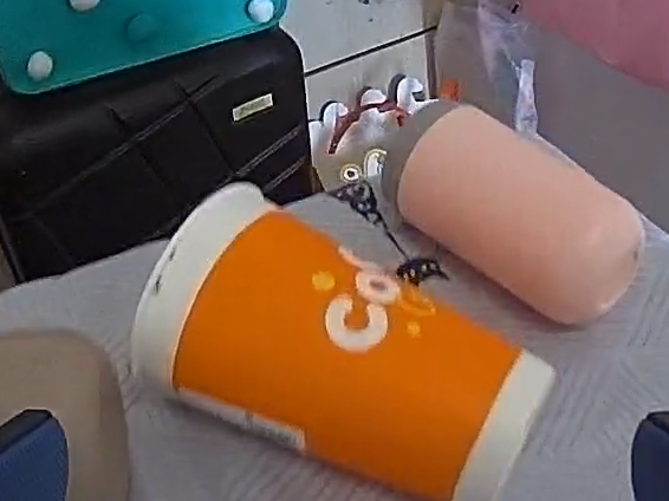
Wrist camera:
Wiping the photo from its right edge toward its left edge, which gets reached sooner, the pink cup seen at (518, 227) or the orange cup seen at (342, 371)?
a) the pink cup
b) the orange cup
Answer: a) the pink cup
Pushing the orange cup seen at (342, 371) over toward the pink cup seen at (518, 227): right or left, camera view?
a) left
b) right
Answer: b) right
